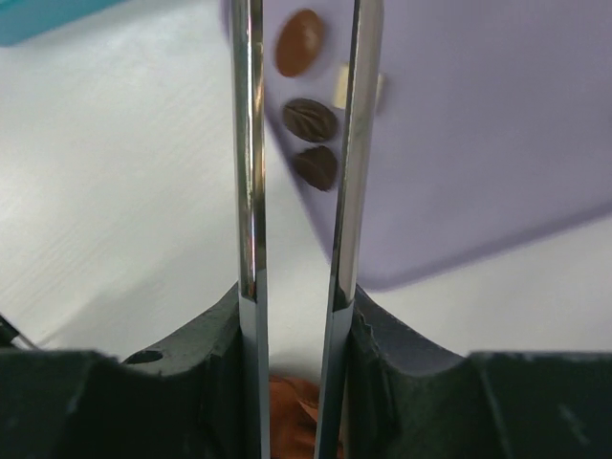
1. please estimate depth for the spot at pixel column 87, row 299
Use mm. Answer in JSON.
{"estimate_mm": 323}
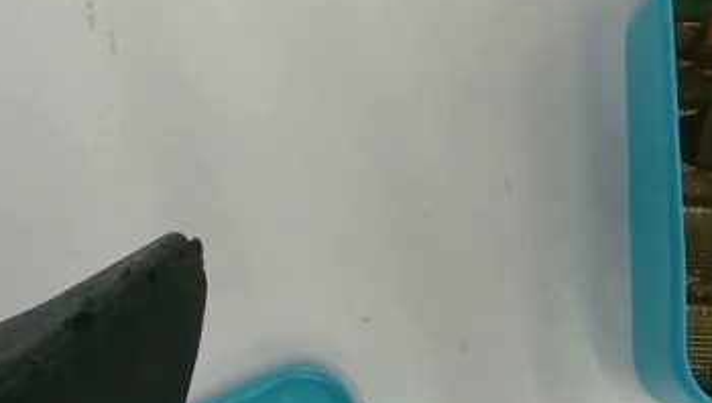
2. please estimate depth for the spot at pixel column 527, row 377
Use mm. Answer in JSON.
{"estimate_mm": 362}
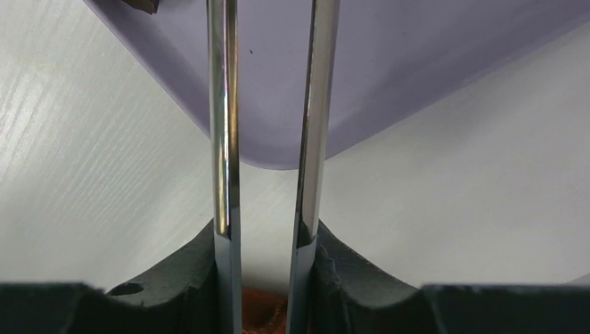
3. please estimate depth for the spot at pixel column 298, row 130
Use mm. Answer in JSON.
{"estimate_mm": 164}
